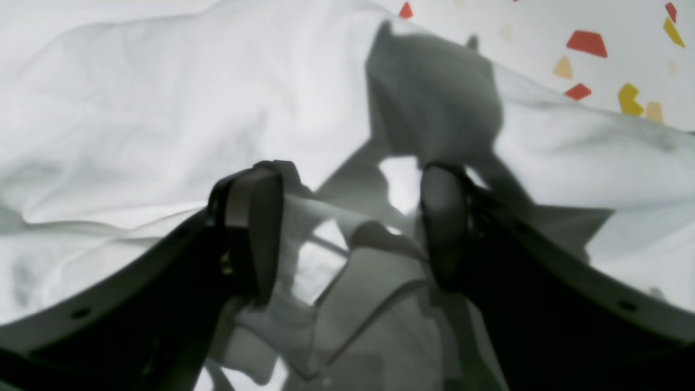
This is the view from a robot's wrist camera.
Query: The point at (119, 297): more than 10 centimeters from the lens or not?
1. Yes
2. No
Result: 2.
Query: Is it the case that the point at (81, 305) is closer to the camera than the point at (238, 214)?
1. No
2. Yes
Result: 2.
Query: What's the depth to the point at (215, 88)?
1. 2.7 centimeters
2. 1.3 centimeters
3. 11.1 centimeters
4. 5.5 centimeters
Result: 3.
Query: Depth reading at the point at (165, 246)?
1. 7.3 centimeters
2. 4.6 centimeters
Result: 1.
Query: dist the point at (215, 88) to the point at (157, 254)?
1. 6.8 centimeters
2. 10.9 centimeters
Result: 1.
Query: Range to the point at (157, 254)?
1. 6.9 centimeters
2. 69.3 centimeters
3. 14.9 centimeters
4. 32.2 centimeters
Result: 1.
Query: How far is the point at (81, 305) to the point at (165, 246)?
Result: 2.1 centimeters
Query: How much distance lies between the point at (238, 214) and the point at (119, 297), point to point?
1. 1.4 centimeters
2. 3.1 centimeters
Result: 2.
